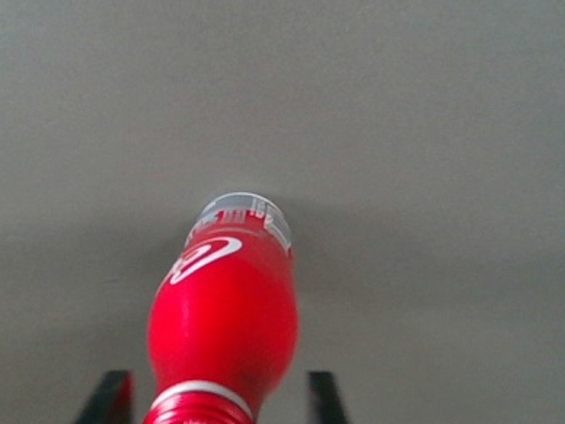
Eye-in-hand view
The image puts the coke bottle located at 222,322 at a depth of 147 mm.
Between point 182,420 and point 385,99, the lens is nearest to point 182,420.
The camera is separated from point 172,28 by 264 mm.
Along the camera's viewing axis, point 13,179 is 278 mm out.
